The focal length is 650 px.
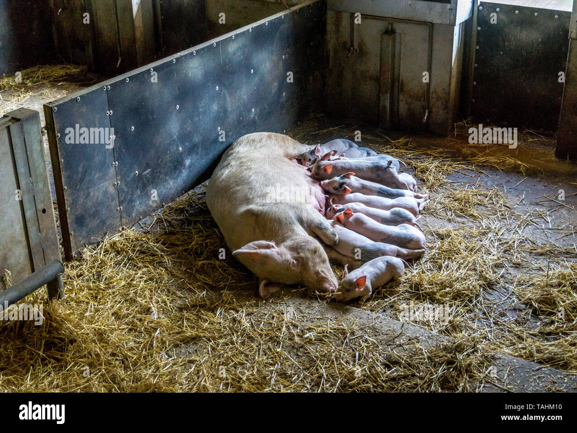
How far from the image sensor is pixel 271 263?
4.57 m

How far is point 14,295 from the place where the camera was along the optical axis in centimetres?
396

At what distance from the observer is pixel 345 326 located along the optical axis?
4.30m

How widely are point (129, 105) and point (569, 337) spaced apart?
12.0 feet

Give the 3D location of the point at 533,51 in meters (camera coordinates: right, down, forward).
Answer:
(2.64, -1.77, 7.03)

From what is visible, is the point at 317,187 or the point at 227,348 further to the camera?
the point at 317,187

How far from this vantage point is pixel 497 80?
24.0 feet

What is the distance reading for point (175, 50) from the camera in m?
8.83

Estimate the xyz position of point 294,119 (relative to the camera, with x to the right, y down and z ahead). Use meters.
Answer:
(0.07, -1.12, 7.55)

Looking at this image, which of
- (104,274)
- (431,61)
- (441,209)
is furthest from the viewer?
(431,61)

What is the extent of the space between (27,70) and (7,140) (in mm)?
5876

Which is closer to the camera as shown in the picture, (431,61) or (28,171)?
(28,171)

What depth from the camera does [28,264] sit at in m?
4.46

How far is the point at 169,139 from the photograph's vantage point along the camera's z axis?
18.8ft

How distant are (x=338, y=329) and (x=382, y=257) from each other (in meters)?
0.73

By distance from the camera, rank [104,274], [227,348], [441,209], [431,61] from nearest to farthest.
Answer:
[227,348] → [104,274] → [441,209] → [431,61]

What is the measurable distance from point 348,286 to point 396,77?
3718mm

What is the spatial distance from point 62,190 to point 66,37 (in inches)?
216

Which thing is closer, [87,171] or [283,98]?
[87,171]

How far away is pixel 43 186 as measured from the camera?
14.5ft

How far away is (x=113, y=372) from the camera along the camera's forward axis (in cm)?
396

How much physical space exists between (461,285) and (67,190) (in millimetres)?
2996

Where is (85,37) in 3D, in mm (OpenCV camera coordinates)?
(-2892, -2541, 9298)
